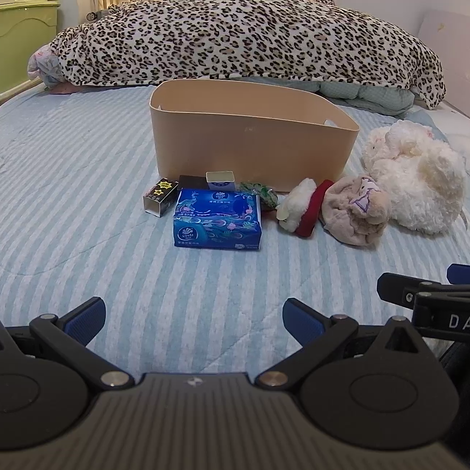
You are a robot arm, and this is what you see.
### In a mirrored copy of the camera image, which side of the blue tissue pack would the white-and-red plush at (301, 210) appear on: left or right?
left

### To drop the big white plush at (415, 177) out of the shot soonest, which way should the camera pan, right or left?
left

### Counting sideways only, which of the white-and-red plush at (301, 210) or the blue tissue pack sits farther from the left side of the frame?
the white-and-red plush

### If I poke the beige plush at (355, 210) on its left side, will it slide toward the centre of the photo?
no

